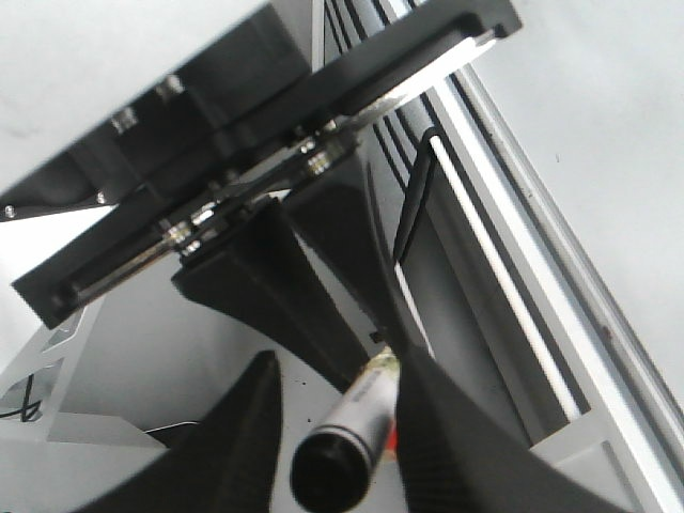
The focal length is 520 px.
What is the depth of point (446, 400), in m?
0.09
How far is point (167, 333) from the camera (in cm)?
112.4
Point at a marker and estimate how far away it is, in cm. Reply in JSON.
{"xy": [336, 460], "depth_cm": 9.3}
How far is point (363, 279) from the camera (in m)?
0.14
